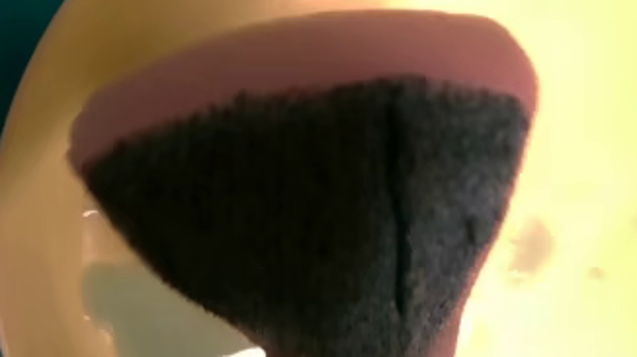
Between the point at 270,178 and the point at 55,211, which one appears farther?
the point at 55,211

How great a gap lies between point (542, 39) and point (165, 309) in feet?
0.338

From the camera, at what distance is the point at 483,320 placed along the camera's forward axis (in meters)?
0.162

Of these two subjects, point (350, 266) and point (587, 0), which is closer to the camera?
point (350, 266)

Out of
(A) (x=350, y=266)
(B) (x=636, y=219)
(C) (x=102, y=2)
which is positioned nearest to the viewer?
(A) (x=350, y=266)

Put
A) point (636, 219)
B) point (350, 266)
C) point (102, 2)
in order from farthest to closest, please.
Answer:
point (636, 219) → point (102, 2) → point (350, 266)

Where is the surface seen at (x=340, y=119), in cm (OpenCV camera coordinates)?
(0.3, -0.7, 7.2)

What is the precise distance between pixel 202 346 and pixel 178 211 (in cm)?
7.9

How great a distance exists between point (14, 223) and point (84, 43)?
0.133ft

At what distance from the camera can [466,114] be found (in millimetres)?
76

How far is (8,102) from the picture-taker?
5.06 inches

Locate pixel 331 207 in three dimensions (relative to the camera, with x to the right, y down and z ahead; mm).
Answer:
(2, 3, 74)

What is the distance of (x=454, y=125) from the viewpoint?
76mm

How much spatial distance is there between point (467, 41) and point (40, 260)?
0.334ft

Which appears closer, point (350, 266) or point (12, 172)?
point (350, 266)

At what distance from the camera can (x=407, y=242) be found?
0.075 meters

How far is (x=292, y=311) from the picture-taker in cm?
7.6

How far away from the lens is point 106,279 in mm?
140

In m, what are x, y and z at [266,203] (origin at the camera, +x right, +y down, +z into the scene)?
(-0.006, 0.003, 0.075)

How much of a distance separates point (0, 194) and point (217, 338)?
0.056m

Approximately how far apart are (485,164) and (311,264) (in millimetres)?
25

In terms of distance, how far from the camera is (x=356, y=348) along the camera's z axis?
3.00 inches

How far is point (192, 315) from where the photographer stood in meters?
0.146
